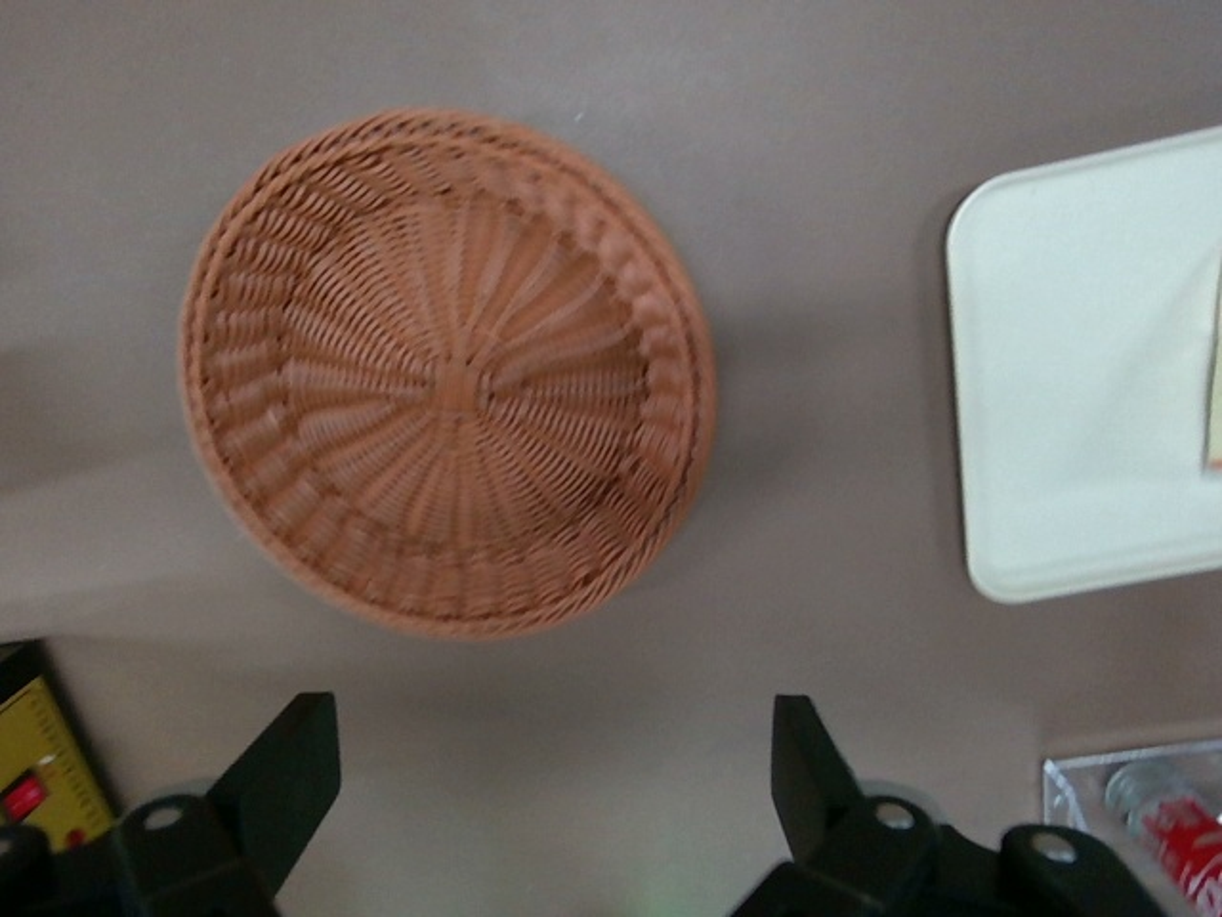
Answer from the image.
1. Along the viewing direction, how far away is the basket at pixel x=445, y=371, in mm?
~435 mm
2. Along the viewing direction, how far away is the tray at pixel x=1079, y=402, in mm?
~446 mm
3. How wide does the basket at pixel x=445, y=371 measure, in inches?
~11.3 in
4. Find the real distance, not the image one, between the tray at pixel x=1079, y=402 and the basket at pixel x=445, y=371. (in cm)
~38.2 cm
